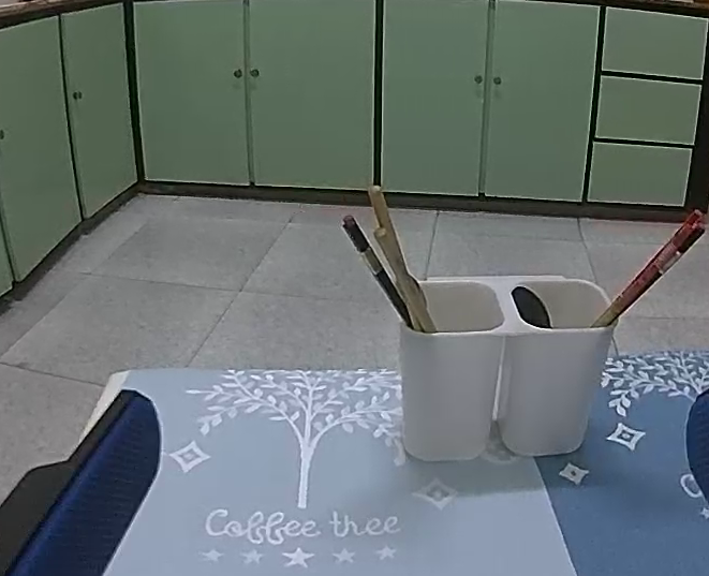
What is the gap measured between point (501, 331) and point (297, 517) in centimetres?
19.1

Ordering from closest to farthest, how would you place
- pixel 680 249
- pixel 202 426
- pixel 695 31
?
pixel 680 249
pixel 202 426
pixel 695 31

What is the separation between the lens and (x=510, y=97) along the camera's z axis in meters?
2.078

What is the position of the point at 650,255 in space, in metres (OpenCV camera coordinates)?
(0.939, -0.087, 1.946)

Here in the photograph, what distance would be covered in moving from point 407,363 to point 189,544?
19.8 centimetres

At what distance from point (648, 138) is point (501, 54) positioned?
58.9 centimetres

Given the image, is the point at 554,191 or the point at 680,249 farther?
the point at 554,191

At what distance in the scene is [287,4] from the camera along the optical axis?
206.9 centimetres

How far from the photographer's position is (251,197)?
2450mm

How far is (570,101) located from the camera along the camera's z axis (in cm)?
204.2

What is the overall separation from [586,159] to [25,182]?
1806mm

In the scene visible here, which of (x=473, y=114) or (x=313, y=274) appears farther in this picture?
(x=473, y=114)

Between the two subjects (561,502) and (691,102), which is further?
(691,102)

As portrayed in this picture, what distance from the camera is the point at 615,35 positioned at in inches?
74.89

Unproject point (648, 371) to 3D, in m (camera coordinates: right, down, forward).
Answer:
(0.271, 0.084, 0.568)

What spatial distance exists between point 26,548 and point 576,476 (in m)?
0.453

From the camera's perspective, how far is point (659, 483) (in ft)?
1.460

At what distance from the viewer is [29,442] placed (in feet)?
4.030

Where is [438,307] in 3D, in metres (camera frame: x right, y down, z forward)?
(0.061, 0.015, 0.482)

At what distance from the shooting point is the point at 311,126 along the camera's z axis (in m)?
2.262

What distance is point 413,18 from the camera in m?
2.016

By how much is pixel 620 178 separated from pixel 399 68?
859 mm

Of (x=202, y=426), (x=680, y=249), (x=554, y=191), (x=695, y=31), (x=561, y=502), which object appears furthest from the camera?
(x=554, y=191)
